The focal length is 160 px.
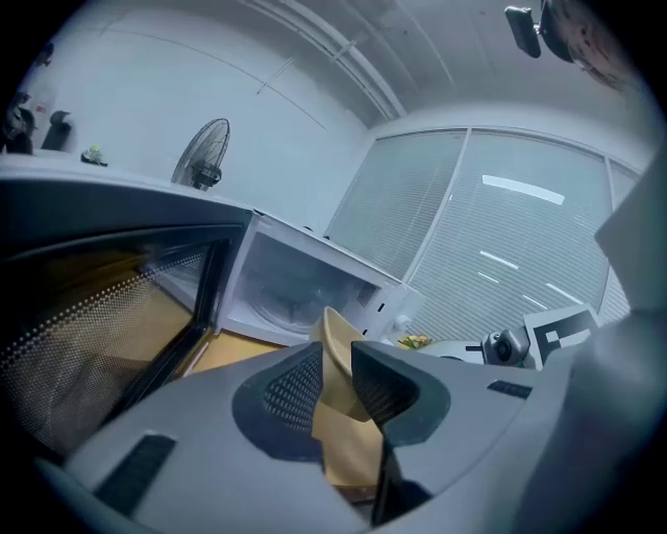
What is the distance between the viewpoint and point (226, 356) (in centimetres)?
23.1

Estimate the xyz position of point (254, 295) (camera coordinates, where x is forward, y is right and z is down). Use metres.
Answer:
(0.373, -0.203, 0.076)

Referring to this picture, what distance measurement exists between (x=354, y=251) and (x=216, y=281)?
50.14 inches

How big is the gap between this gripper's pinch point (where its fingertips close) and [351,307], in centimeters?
30.3

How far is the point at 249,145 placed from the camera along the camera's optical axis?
1.18 metres

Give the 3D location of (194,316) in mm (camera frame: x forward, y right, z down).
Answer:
(176, -201, 73)

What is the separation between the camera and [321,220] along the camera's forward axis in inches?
70.62

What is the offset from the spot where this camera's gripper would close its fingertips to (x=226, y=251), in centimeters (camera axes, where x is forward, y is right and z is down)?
(7.3, -14.9, -7.2)

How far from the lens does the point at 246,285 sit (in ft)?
1.28

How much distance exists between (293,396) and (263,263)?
0.45 meters

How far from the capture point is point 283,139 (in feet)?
4.33

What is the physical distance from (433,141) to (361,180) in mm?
836

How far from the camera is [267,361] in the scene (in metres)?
0.08

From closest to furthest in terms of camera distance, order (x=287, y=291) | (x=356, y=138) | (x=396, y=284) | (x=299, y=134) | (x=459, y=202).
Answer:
(x=396, y=284) < (x=287, y=291) < (x=459, y=202) < (x=299, y=134) < (x=356, y=138)

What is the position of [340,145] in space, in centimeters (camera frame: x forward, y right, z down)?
(162.8, 7.2, -145.5)

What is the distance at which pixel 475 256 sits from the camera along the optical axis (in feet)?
2.33

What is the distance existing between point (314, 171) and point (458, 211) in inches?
56.96

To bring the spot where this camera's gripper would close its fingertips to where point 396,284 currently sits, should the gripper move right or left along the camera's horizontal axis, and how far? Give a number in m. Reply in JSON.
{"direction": "right", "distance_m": 0.135}

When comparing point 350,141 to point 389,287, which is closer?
point 389,287

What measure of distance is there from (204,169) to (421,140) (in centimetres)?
186.3

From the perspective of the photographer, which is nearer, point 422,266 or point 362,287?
point 362,287

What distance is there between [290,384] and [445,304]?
0.97 meters

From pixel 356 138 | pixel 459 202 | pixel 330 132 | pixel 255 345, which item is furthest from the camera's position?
pixel 356 138

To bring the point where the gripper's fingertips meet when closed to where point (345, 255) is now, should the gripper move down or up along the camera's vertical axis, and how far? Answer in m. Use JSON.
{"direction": "up", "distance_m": 0.073}

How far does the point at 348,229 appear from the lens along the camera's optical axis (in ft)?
5.08

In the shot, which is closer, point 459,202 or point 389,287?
point 389,287

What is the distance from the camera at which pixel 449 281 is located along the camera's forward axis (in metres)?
0.79
